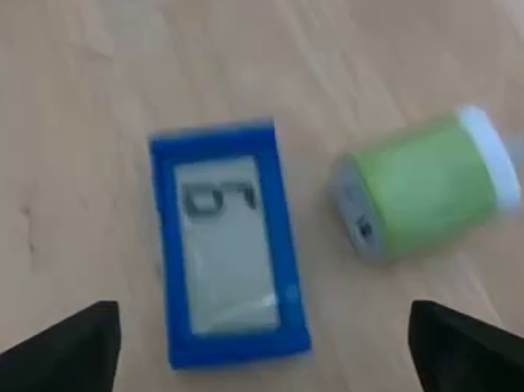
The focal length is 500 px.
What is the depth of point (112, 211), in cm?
14.7
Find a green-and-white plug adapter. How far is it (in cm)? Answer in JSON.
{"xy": [428, 183], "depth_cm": 11.6}
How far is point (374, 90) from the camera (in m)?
0.15
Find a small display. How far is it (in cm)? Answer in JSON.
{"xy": [228, 248], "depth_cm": 13.1}
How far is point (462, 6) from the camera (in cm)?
16.2
